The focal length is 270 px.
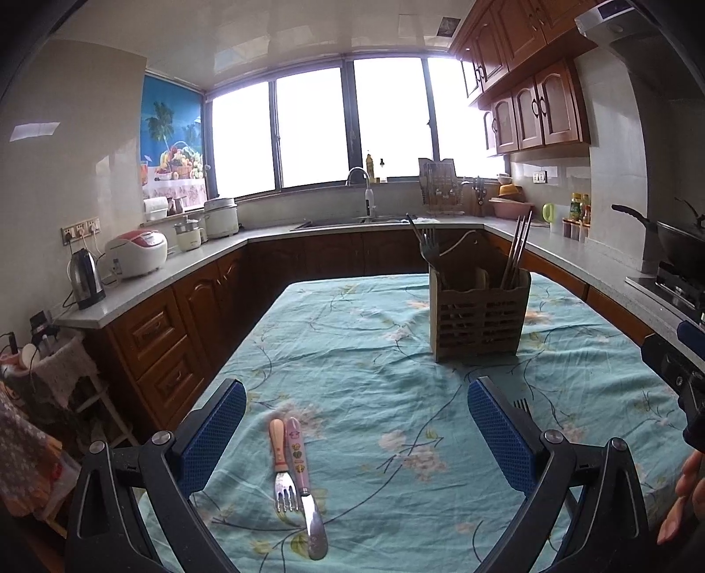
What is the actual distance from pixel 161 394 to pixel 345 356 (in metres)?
0.831

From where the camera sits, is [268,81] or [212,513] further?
[268,81]

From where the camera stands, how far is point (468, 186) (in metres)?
1.750

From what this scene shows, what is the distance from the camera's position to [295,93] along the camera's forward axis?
1.651m

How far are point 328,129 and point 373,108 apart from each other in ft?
1.235

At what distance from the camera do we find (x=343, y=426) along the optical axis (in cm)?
26.7

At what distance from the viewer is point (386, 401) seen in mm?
295

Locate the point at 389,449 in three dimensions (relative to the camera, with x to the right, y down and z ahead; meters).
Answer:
(0.032, 0.136, 0.233)

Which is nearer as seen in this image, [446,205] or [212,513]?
[212,513]

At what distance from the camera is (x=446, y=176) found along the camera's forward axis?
5.700 ft

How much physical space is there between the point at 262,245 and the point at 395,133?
4.116ft

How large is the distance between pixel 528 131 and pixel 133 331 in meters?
2.011

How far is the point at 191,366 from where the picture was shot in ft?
3.205

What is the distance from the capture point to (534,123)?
1007mm

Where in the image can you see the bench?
[361, 353]

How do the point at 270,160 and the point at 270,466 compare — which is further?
the point at 270,160

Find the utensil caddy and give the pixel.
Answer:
(478, 318)

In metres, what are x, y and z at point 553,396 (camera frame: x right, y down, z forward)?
(0.233, 0.107, 0.250)

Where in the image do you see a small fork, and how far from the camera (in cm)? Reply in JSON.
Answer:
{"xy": [282, 467], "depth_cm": 21.6}
